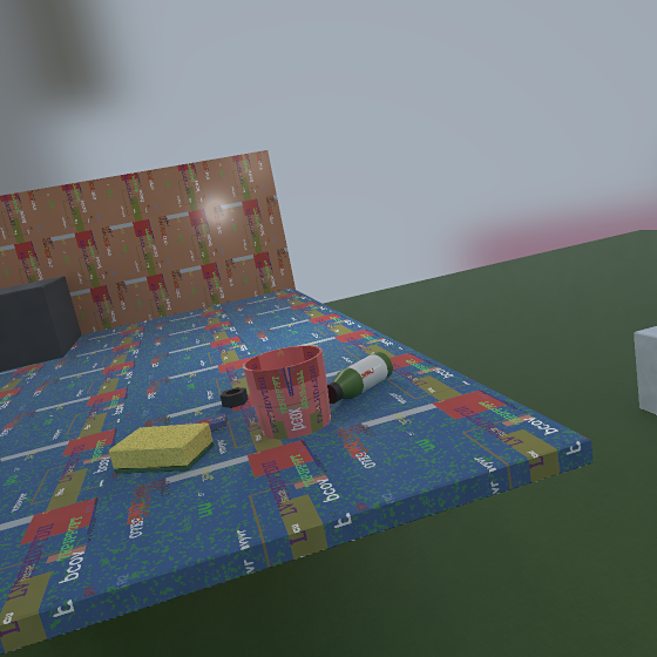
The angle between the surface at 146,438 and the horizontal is 0 degrees.
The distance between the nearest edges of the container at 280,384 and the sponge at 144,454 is 6.5 cm.
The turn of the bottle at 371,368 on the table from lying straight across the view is 49 degrees.
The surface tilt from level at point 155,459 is 90 degrees.
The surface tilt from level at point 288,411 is 86 degrees.
